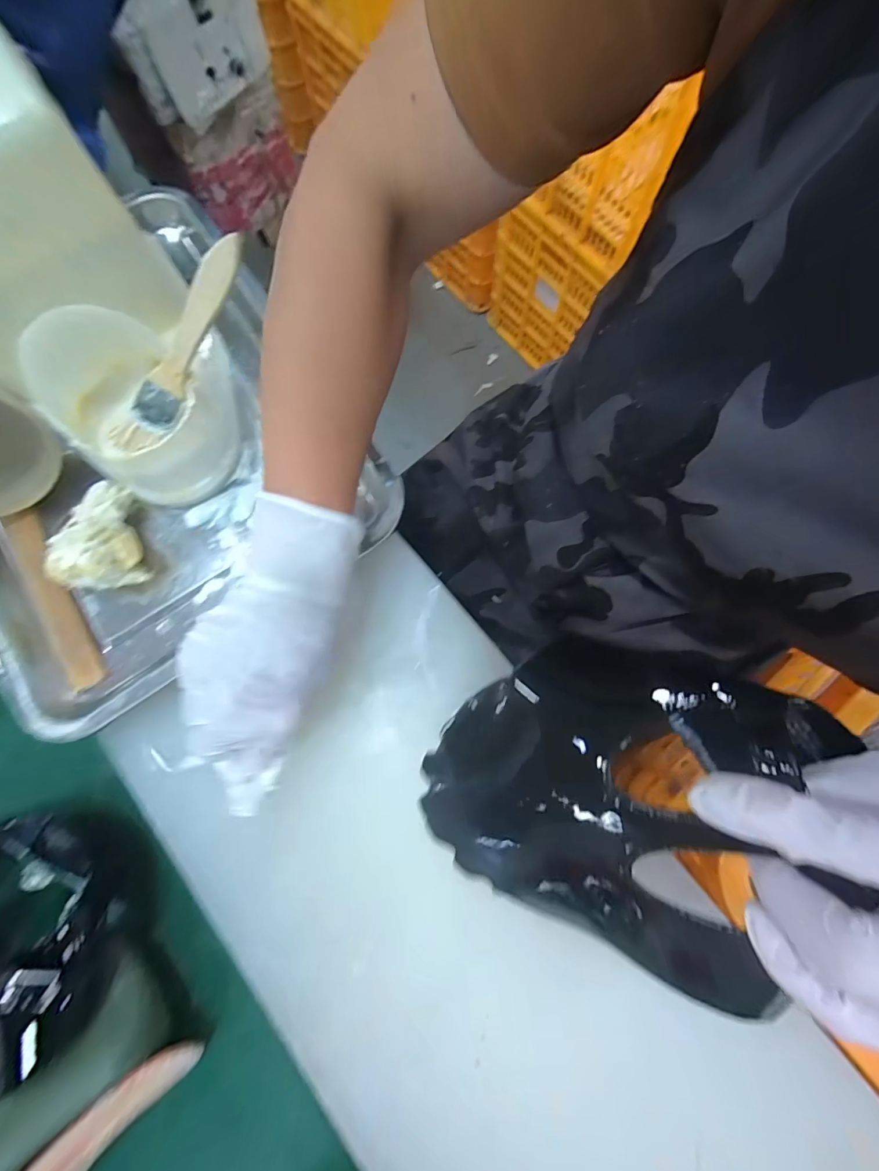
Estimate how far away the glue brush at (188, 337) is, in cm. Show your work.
Opposite edges: (242, 237), (125, 452)
Real size parallel to the image plane ≈ 15.4 cm
Apparent size = √((242 − 125)² + (452 − 237)²) = 245 px
Focal length ≈ 420 px
Depth = focal length × real size ÷ apparent size = 420 × 15.4 ÷ 245 = 26.4 cm
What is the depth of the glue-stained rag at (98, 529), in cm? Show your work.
Opposite edges: (101, 480), (101, 590)
Real size parallel to the image plane ≈ 7.7 cm
Apparent size = 590 − 480 = 110 px
Depth = focal length × real size ÷ apparent size = 420 × 7.7 ÷ 110 = 29.4 cm
